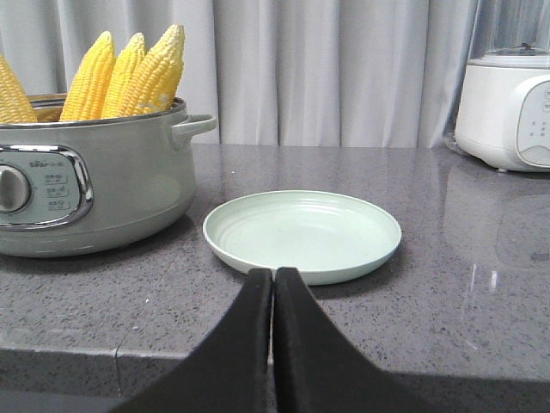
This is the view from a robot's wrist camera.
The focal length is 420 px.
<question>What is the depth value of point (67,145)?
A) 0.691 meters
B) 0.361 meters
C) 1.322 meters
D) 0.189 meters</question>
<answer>B</answer>
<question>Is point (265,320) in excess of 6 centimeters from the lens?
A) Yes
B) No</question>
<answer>A</answer>
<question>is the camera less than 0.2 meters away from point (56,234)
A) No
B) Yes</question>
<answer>A</answer>
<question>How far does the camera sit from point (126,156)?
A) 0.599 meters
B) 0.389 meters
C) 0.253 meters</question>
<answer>B</answer>
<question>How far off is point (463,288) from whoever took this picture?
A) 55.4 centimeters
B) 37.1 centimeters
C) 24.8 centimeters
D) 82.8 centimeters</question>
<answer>B</answer>
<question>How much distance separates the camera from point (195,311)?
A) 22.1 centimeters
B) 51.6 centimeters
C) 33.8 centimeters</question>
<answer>C</answer>
